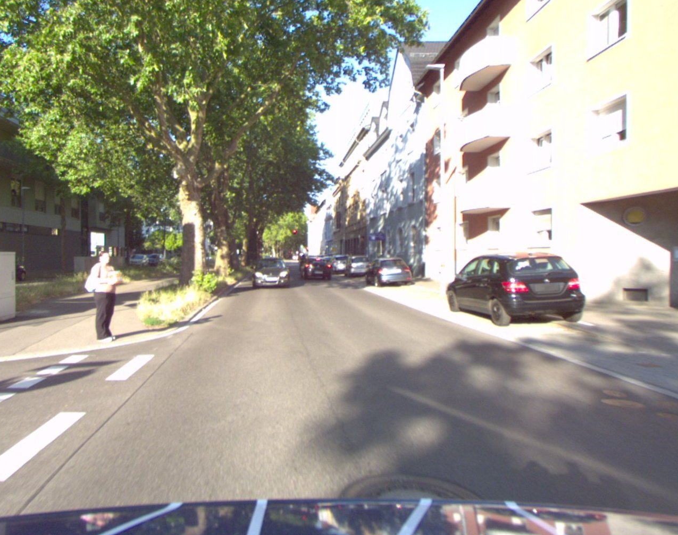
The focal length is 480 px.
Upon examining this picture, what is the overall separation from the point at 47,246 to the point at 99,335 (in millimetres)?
38736

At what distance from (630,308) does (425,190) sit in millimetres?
17143

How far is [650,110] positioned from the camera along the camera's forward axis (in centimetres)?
1307

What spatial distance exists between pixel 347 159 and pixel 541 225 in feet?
160

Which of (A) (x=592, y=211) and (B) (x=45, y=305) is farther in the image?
(A) (x=592, y=211)

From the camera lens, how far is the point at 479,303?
40.2ft

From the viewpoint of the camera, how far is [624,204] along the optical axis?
1511 centimetres

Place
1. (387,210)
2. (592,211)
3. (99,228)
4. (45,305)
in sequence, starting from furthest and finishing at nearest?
(99,228), (387,210), (592,211), (45,305)

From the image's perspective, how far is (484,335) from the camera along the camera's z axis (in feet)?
36.0

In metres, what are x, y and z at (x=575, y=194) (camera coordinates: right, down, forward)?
(6.90, -2.23, 15.99)

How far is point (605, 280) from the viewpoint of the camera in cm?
1546

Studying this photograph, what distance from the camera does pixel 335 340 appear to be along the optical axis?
9523 millimetres

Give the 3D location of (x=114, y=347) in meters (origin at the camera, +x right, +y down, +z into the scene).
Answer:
(-4.19, 1.48, 8.36)

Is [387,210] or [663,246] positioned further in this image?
[387,210]

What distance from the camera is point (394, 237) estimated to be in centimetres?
3892

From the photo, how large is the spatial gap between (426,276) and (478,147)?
35.7ft

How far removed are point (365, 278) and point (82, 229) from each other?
109ft

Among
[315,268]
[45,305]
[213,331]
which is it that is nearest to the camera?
[213,331]

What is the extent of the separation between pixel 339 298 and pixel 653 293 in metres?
9.30

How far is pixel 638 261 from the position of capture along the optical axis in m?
15.0

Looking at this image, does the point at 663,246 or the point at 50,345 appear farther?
the point at 663,246

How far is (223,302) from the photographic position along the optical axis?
16.9 m

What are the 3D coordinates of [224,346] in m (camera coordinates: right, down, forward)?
(-2.21, 1.46, 8.80)
